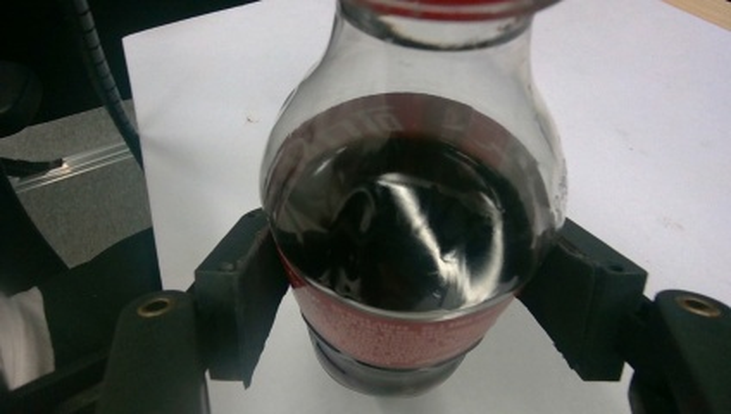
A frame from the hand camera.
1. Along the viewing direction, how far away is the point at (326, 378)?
7.0 inches
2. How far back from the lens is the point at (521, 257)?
2.9 inches
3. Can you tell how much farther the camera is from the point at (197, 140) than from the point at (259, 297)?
8.3 inches
